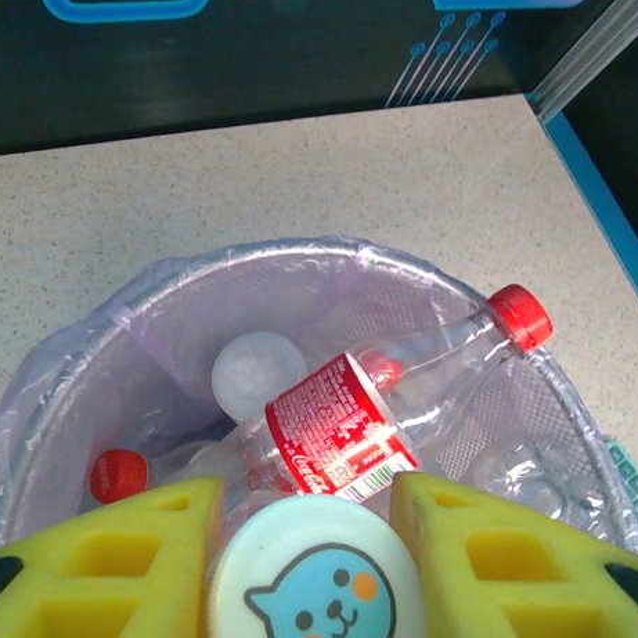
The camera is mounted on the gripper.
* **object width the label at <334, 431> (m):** 0.050
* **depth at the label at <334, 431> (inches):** 9.0
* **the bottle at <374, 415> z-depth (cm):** 22.5
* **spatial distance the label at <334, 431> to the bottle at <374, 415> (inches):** 0.7
